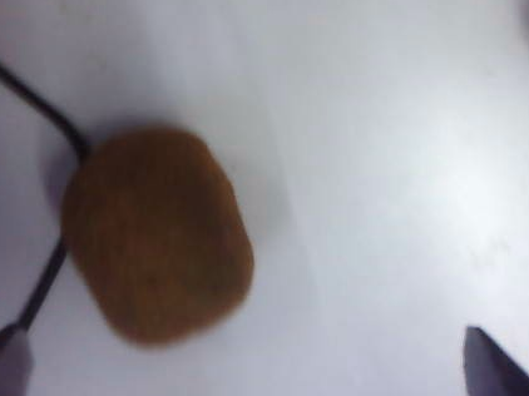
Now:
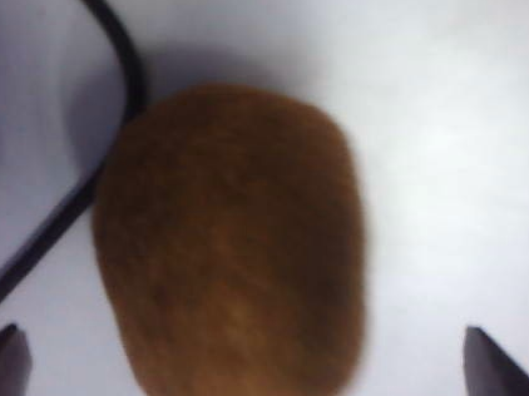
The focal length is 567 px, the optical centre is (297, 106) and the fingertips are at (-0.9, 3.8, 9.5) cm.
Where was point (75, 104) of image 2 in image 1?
[50, 179]
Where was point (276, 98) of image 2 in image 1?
[163, 133]
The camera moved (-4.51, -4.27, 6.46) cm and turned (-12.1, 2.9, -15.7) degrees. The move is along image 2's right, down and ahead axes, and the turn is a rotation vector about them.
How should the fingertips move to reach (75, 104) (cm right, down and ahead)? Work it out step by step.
Match in image 1: (50, 179)
Lens distortion: small
Corrected for the turn = (50, 179) rotated by (12.1, -2.9, 15.7) degrees = (19, -15)
Shift in y = -15 - 104 = -119 px
Pixels from centre = -15 - 106 = -121 px
Depth = (focal length * move down - pixels from centre * move ahead) / shift = (567 * (-4.27) - (-121) * 6.46) / (-119) = (-2421.09 - (-781.66)) / (-119) = -1639.43 / (-119) = 13.8 cm
Right of the camera = (x - centre x) * depth / focal length = (75 - 297) * 13.8 / 567 = -5.4 cm
Down from the camera = (y - centre y) * depth / focal length = (104 - 106) * 13.8 / 567 = 0.0 cm
Offset = (right, down, depth) - fingertips = (-5.4, 0.0, 13.8) - (-0.9, 3.8, 9.5) = (-4.5, -3.8, 4.3) cm
Between the fingers? no
